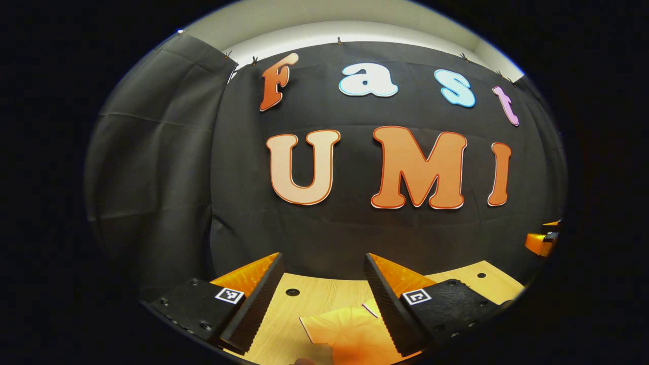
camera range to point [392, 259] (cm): 54.1
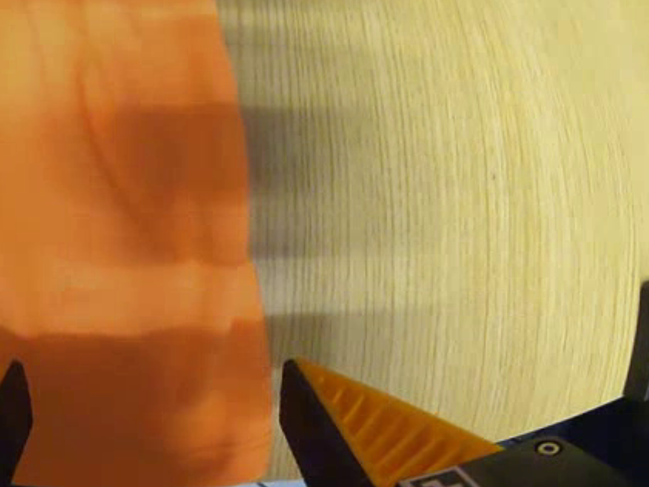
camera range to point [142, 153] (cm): 15.7
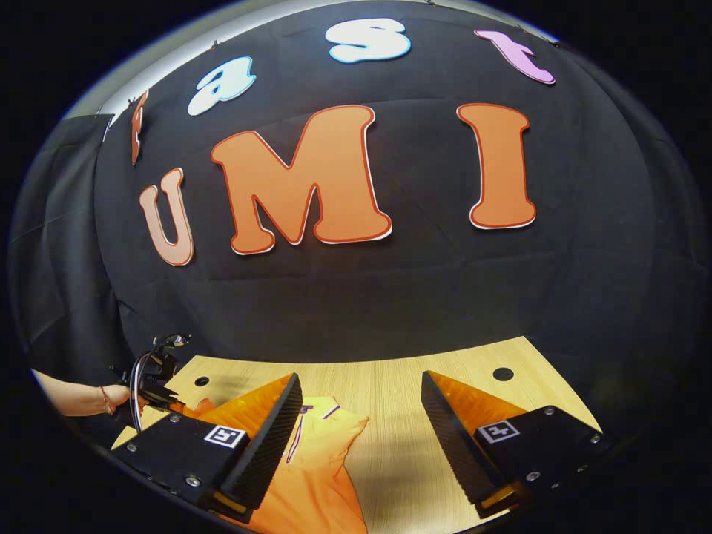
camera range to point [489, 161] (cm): 37.0
